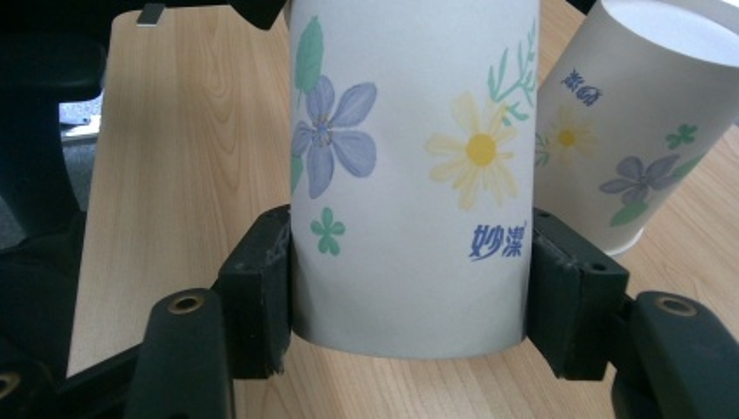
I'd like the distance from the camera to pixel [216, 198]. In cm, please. 27.8 cm.
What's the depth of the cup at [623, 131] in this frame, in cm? 11.7 cm.
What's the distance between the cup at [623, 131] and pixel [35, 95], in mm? 435 mm.
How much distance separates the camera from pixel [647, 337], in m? 0.060 m.
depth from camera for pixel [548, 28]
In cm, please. 49.0 cm.
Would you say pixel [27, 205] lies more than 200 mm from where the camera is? Yes.
